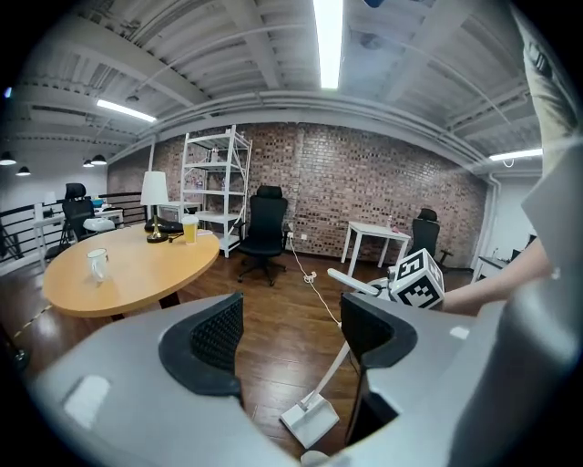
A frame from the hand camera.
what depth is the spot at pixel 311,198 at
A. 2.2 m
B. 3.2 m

A. 2.2 m

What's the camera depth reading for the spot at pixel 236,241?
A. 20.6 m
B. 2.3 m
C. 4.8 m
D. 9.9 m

B. 2.3 m

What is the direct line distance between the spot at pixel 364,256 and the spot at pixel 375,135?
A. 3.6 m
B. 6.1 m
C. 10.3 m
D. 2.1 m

D. 2.1 m

